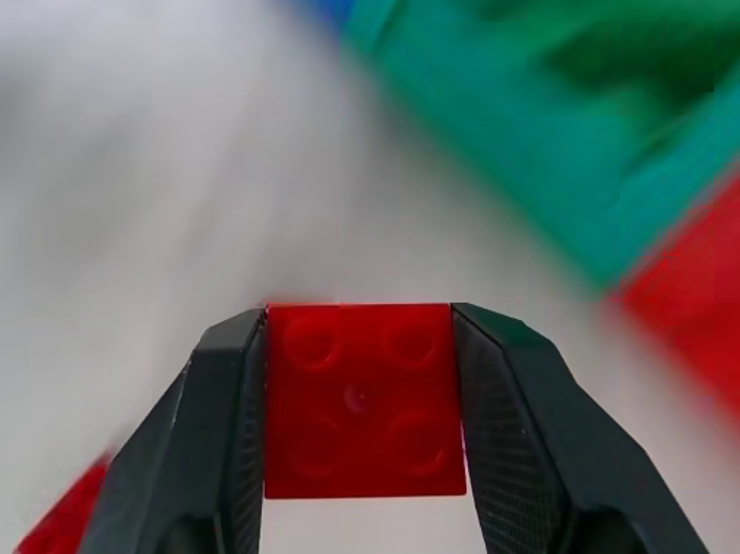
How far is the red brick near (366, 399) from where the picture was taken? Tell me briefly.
Depth: 90 millimeters.
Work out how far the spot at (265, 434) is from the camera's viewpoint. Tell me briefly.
Estimated at 87 millimeters.
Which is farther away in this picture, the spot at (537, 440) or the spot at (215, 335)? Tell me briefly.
the spot at (215, 335)
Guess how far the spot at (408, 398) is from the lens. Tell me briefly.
Close to 90 millimeters.
